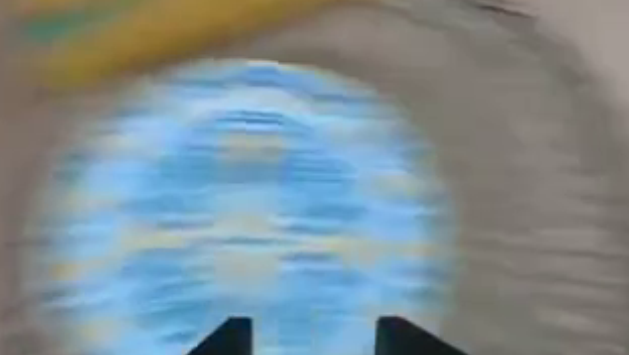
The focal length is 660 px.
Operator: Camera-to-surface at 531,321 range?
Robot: 34.9 cm
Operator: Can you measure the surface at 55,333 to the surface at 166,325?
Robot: 6.7 cm
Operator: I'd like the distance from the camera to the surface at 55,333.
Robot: 34.9 cm
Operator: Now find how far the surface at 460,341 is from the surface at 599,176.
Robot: 12.1 cm
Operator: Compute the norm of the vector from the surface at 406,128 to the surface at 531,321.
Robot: 12.5 cm
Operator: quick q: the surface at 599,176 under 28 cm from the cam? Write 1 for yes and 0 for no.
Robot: 0
